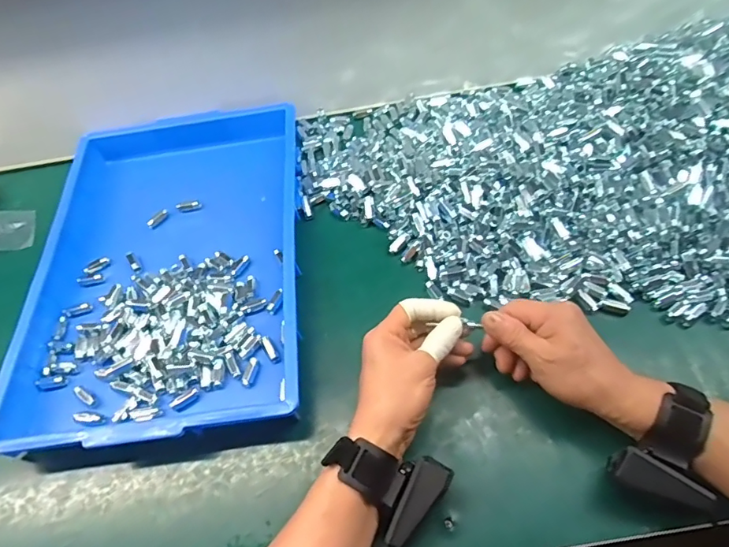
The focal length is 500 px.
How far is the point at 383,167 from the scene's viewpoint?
0.604 metres

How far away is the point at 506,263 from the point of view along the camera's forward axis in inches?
20.64

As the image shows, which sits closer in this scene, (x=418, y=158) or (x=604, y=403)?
(x=604, y=403)

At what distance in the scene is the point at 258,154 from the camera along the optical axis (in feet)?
2.123

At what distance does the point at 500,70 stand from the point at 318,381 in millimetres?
519

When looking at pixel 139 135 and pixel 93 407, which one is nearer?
pixel 93 407

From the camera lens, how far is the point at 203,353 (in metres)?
0.507

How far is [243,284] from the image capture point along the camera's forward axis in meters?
0.556

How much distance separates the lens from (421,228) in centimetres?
56.0

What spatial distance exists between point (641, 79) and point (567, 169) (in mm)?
152

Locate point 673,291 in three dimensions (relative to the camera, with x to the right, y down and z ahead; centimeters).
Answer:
(30.9, 1.8, 49.2)

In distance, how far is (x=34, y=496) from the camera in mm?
468

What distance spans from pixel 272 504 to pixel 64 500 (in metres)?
0.195

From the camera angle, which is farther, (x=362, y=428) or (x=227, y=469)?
(x=227, y=469)

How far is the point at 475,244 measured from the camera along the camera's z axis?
53.0 centimetres

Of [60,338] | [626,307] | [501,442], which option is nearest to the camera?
[501,442]

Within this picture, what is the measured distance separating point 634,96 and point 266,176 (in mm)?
445

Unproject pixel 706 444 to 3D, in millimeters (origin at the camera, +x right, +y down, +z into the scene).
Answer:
(256, 128, 368)

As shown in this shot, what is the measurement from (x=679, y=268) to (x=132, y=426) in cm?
54.8

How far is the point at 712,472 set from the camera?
0.376 metres

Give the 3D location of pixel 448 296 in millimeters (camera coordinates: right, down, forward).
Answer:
(89, 24, 523)

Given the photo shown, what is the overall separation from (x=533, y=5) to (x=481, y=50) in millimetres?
85

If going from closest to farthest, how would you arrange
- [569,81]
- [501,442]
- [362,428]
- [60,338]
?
[362,428], [501,442], [60,338], [569,81]
